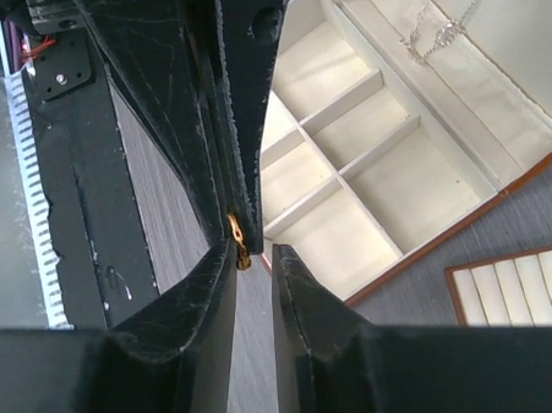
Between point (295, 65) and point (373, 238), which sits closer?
point (373, 238)

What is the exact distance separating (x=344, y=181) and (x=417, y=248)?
8.1cm

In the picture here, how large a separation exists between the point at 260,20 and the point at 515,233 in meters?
0.339

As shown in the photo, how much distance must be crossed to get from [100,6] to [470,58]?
277 mm

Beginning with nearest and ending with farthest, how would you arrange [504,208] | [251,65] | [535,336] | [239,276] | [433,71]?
1. [535,336]
2. [251,65]
3. [433,71]
4. [504,208]
5. [239,276]

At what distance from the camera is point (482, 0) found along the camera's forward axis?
10.89 inches

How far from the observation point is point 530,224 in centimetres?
37.9

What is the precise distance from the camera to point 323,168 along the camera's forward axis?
0.425m

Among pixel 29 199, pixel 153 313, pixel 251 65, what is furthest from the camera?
pixel 29 199

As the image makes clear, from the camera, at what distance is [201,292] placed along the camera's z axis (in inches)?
3.93

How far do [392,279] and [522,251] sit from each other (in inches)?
4.00

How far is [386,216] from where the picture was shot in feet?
1.326

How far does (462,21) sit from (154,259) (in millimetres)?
330

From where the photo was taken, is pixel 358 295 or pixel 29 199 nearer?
pixel 358 295

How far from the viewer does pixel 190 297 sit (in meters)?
0.097

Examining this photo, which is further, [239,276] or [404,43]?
[239,276]

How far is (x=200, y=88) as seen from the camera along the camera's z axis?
0.116 metres

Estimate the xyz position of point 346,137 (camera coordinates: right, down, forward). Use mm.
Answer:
(62, -61, 423)

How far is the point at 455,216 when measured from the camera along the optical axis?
0.391 metres

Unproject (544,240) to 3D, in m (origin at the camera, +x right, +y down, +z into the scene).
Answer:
(0.207, 0.026, 0.375)

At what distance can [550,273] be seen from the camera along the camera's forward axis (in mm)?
352

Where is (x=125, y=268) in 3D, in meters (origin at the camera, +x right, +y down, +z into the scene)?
(-0.148, 0.061, 0.467)

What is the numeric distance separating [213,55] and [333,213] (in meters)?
0.315
